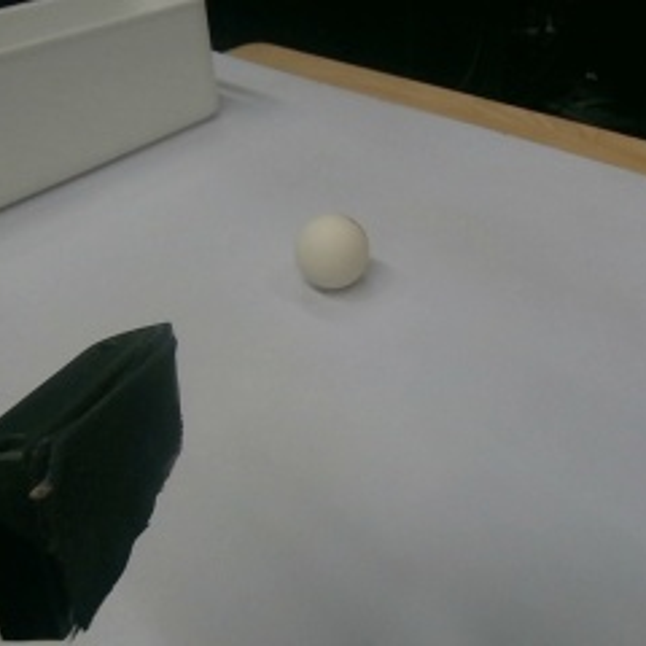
Suppose the long white bin seen at (4, 109) gets flicked horizontally so it leaves the picture as soon as possible. Does it go right or left?
Answer:
Left
Where should a robot be, left or right of the long white bin seen at (4, 109), to push it away from the side edge of the picture it's nearest?
Answer:
Left
